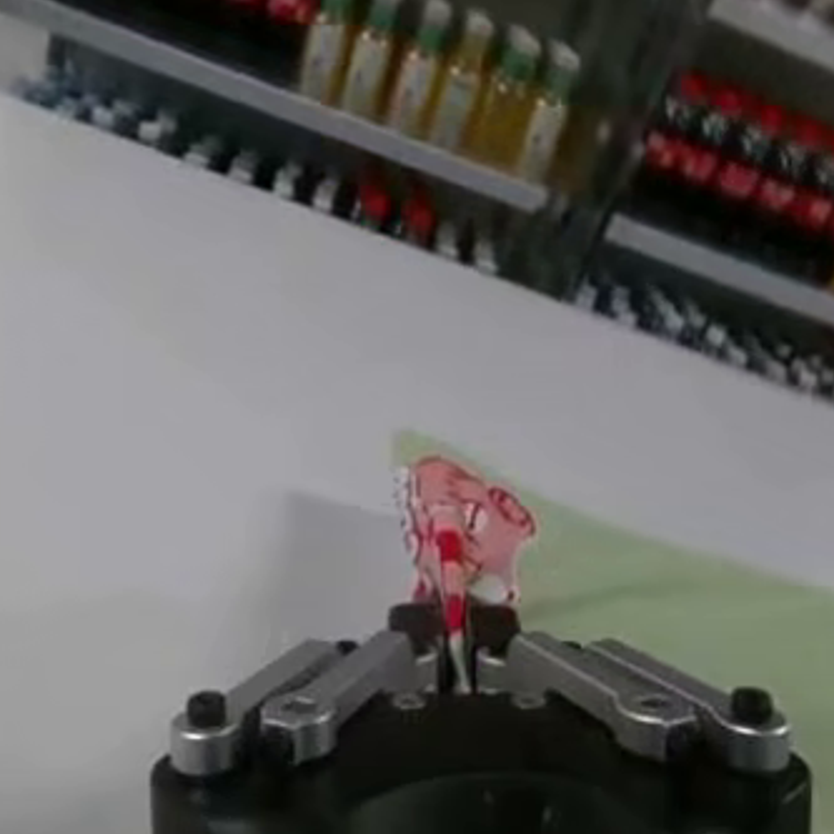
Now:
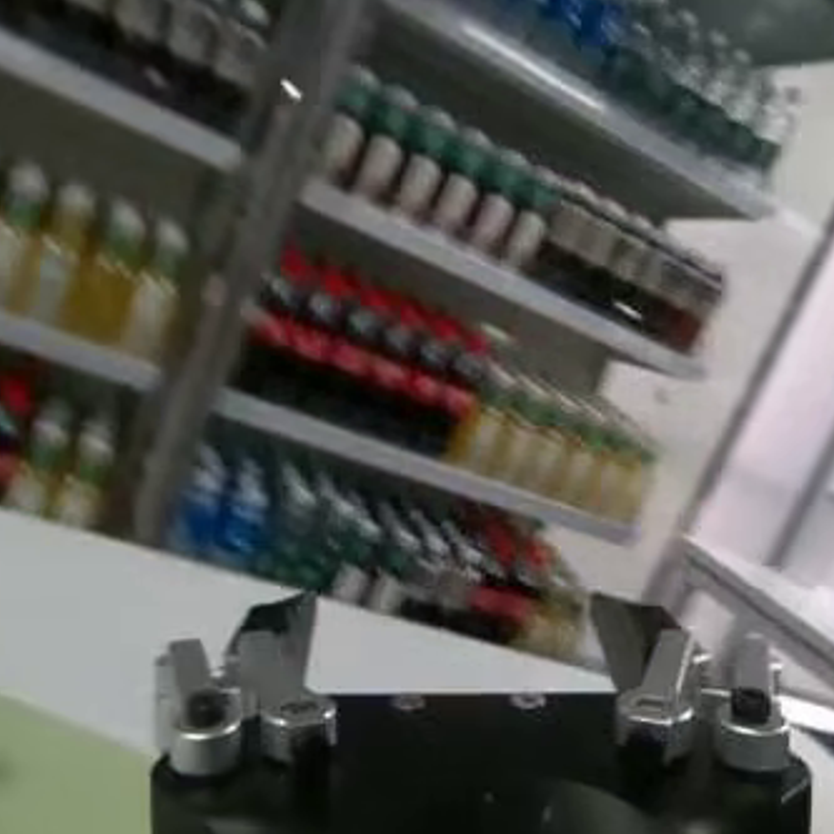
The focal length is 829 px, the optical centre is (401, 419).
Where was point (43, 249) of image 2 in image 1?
[448, 74]
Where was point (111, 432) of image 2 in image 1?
[499, 252]
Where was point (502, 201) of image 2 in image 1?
out of view
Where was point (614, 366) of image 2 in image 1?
out of view
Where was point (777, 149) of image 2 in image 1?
out of view
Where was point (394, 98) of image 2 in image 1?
out of view
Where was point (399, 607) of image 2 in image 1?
hidden
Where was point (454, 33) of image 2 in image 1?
out of view
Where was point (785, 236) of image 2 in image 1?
out of view
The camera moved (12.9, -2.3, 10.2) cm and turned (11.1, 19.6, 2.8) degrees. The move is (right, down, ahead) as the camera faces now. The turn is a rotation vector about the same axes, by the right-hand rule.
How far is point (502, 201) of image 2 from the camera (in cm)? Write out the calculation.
Same point in image 1: out of view, so can't triangulate
Estimated depth ≈ 142.5 cm
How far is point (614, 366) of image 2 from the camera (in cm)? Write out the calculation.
Same point in image 1: out of view, so can't triangulate
Estimated depth ≈ 192.1 cm
